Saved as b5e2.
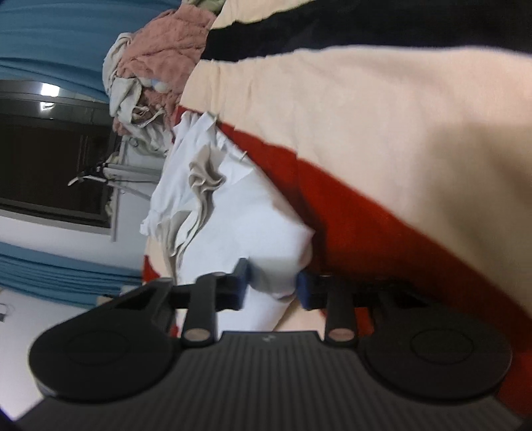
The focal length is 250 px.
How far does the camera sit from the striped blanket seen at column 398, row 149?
It's roughly 5 in from the lens.
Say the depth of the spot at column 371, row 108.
That's 5 in.
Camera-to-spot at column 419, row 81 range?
Approximately 4 in.
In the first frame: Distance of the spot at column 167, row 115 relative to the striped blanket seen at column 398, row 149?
They're about 45 in apart.
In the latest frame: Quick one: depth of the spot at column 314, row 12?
Roughly 8 in.
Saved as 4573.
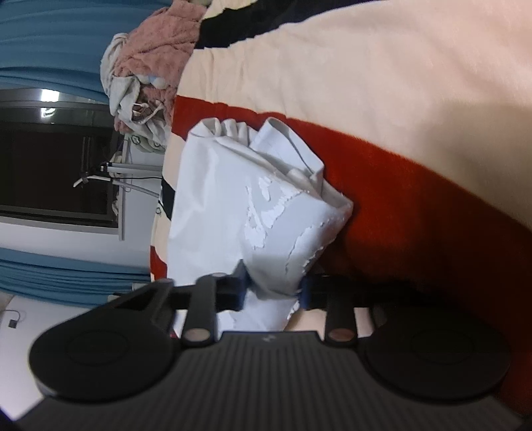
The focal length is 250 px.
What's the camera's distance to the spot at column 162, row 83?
The camera is 37 in from the spot at column 162, row 83.
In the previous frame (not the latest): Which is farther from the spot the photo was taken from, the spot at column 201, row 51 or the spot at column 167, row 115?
The spot at column 167, row 115.
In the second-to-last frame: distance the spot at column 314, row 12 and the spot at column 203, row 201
I get 9 in.
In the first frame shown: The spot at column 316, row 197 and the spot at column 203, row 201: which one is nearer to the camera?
Looks like the spot at column 316, row 197.
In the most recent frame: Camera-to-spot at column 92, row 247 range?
62 in from the camera.
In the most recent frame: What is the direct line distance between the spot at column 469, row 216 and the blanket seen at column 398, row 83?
I'd say 3 in.
